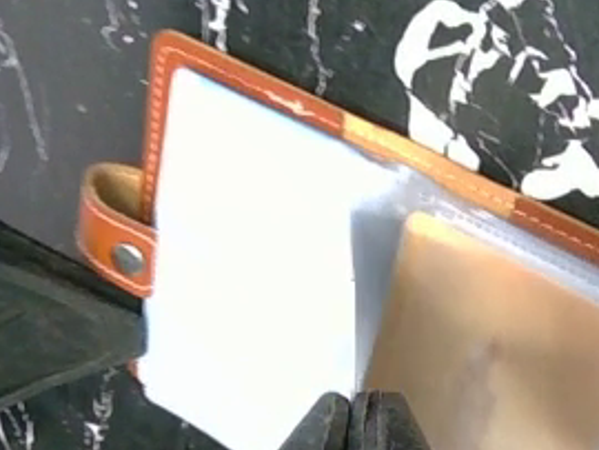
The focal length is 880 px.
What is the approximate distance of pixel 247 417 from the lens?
8.80 inches

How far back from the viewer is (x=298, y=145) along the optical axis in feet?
0.635

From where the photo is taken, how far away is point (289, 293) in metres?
0.203

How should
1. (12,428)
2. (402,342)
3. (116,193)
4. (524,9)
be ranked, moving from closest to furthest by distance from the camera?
(524,9), (402,342), (116,193), (12,428)

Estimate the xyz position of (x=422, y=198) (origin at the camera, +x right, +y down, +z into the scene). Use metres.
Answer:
(0.025, -0.005, 0.178)

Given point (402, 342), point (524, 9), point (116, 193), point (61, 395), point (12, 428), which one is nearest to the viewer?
point (524, 9)

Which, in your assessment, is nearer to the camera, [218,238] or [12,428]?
[218,238]

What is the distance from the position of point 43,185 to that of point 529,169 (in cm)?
16.1

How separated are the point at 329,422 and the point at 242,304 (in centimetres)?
8.7

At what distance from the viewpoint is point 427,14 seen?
0.177 m

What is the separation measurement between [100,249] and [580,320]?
130mm

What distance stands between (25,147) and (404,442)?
0.195 m

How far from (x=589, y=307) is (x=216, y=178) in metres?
0.093

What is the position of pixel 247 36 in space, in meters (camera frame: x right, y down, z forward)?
(-0.011, -0.043, 0.208)

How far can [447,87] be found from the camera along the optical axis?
0.583ft

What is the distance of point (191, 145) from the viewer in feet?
0.695

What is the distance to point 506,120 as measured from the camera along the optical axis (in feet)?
0.559

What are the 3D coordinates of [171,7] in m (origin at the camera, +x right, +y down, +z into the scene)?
(-0.030, -0.052, 0.222)

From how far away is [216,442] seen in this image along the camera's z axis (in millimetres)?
254

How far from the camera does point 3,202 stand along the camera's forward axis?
292mm

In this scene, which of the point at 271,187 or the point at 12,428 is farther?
the point at 12,428

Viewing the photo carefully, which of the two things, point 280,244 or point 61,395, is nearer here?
point 280,244

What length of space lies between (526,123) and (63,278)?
0.410ft
